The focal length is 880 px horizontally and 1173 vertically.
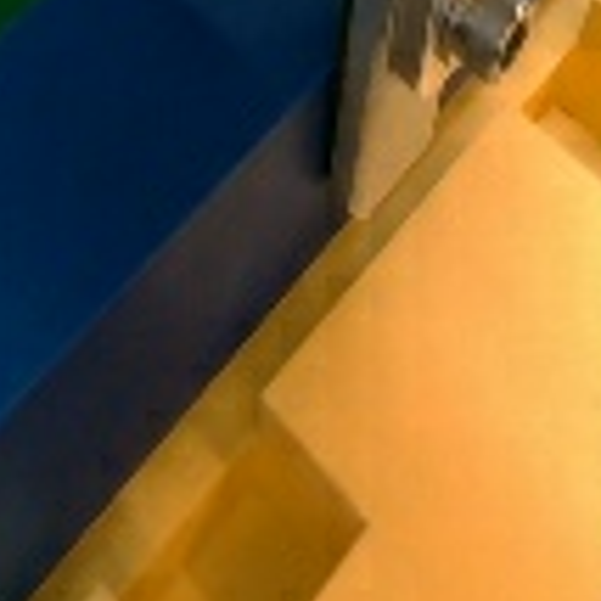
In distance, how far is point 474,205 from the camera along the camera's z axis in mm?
163

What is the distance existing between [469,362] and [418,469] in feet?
0.06

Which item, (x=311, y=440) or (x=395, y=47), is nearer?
(x=395, y=47)

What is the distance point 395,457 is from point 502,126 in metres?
0.06

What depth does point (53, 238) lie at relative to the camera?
4.09 inches

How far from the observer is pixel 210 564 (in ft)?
0.51

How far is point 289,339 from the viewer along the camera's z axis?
15.8 cm

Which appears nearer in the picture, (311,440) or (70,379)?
(70,379)

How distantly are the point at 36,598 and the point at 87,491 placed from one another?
21 millimetres

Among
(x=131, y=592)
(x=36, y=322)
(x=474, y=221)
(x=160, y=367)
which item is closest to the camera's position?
(x=36, y=322)

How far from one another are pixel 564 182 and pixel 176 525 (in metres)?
0.09

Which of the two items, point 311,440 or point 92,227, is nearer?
point 92,227

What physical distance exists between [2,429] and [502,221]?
3.87 inches

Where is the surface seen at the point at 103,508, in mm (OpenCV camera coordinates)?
(-29, 23, 130)

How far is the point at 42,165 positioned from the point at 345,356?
5.9 cm

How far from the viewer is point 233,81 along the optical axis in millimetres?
117

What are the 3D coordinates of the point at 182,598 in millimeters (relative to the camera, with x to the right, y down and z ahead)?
(-21, 39, 153)

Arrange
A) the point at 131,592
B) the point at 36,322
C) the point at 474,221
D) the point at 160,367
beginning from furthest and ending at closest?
1. the point at 474,221
2. the point at 131,592
3. the point at 160,367
4. the point at 36,322

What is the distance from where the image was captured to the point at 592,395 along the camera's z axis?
0.15 m

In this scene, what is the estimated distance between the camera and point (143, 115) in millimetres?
114

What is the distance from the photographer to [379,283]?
0.504 ft

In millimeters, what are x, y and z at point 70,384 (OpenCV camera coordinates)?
(-27, 7, 102)

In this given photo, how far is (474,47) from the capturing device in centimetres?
10.9
